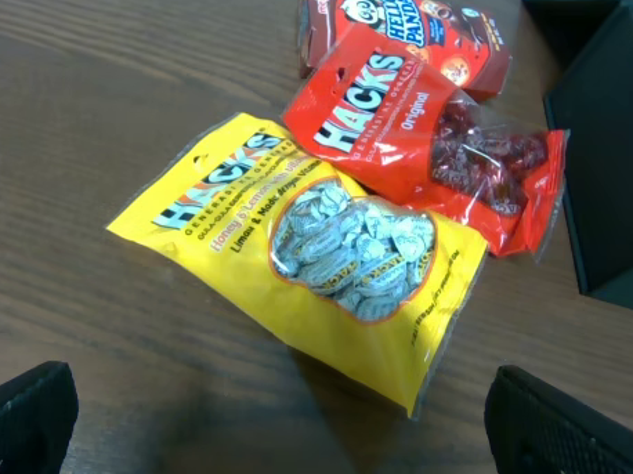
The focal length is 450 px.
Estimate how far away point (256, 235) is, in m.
0.200
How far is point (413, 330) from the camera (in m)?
0.181
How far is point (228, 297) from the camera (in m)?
0.205
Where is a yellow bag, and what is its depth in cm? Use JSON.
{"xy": [347, 270], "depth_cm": 18.8}
